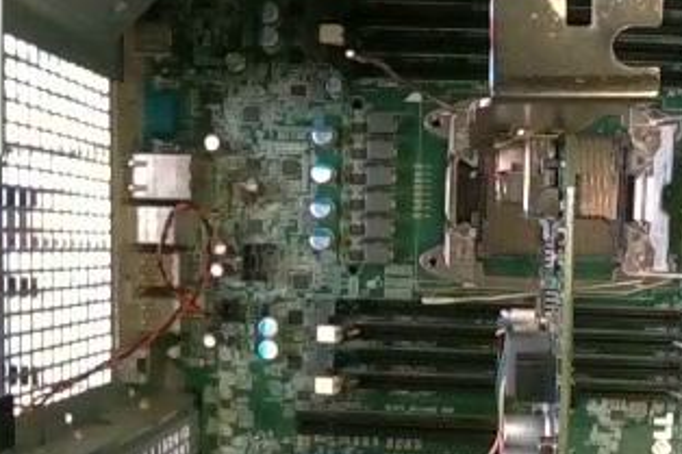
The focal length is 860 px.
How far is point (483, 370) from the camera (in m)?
0.346
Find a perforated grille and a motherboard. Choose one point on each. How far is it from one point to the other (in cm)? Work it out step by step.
Perforated grille: pixel (42, 220), depth ≈ 26.2 cm
Motherboard: pixel (363, 259), depth ≈ 34.3 cm
Difference across the image ≈ 9.1 cm
Depth difference = 34.3 − 26.2 = 8.1 cm
Distance = √(difference across the image² + depth difference²) = √(9.1² + 8.1²) = 12.2 cm
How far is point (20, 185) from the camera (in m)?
0.250
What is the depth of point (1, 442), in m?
0.222
